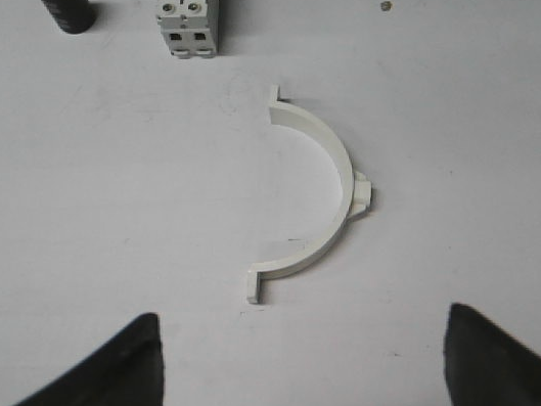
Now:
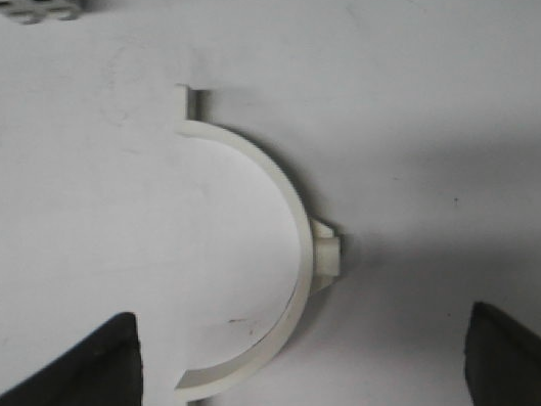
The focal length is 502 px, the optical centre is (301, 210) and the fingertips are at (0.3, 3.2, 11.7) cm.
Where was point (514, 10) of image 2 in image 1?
[486, 71]
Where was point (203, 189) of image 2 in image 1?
[278, 154]
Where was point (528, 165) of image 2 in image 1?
[500, 154]
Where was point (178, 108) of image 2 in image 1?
[272, 96]
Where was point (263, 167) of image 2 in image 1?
[321, 142]
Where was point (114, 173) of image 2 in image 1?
[221, 141]
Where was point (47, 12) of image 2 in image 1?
[197, 51]
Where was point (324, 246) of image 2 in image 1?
[361, 183]
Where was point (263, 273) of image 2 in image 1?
[314, 209]
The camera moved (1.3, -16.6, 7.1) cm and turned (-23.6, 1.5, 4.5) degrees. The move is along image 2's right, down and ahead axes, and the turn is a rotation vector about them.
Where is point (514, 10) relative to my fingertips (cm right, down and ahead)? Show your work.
Same point in image 1: (486, 71)
Lens distortion: small
Without the rotation = (486, 71) rotated by (23.6, -1.5, -4.5) degrees = (491, -213)
Disparity in y = -213 − 10 = -223 px
Pixels from centre = -213 − 210 = -423 px
Depth = (focal length × move down − pixels from centre × move ahead) / disparity = (502 × (-16.6) − (-423) × 7.1) / (-223) = (-8333.2 − (-3003.3)) / (-223) = -5329.9 / (-223) = 23.9 cm
Right of the camera ≈ 10.0 cm
Down from the camera ≈ -9.4 cm
From the fingertips = (right, down, depth) − fingertips = (10.0, -9.4, 23.9) − (0.3, 3.2, 11.7) = (9.7, -12.6, 12.2) cm
Would closing now pinch that exact spot? no
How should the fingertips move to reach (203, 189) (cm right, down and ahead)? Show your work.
Same point in image 1: (278, 154)
Lens distortion: small
Without the rotation = (278, 154) rotated by (23.6, -1.5, -4.5) degrees = (246, -76)
Disparity in y = -76 − 189 = -265 px
Pixels from centre = -76 − 210 = -286 px
Depth = (focal length × move down − pixels from centre × move ahead) / disparity = (502 × (-16.6) − (-286) × 7.1) / (-265) = (-8333.2 − (-2030.6)) / (-265) = -6302.6 / (-265) = 23.8 cm
Right of the camera = (x − centre x) × depth / focal length = (203 − 301) × 23.8 / 502 = -4.6 cm
Down from the camera = (y − centre y) × depth / focal length = (189 − 210) × 23.8 / 502 = -1.0 cm
From the fingertips = (right, down, depth) − fingertips = (-4.6, -1.0, 23.8) − (0.3, 3.2, 11.7) = (-4.9, -4.2, 12.1) cm
Would closing now pinch that exact spot? no
